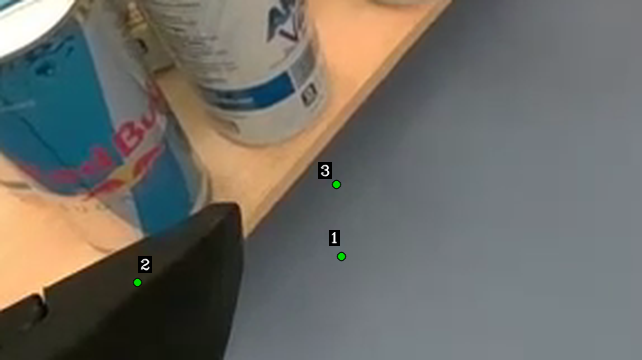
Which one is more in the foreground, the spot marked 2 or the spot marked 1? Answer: Between the spot marked 1 and the spot marked 2, the nearer to the camera turns out to be the spot marked 2.
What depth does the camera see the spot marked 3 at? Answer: From the viewpoint of this photo, the spot marked 3 is 36.3 centimeters away.
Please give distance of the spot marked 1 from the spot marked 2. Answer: From the spot marked 1 to the spot marked 2 it is 26.7 centimeters.
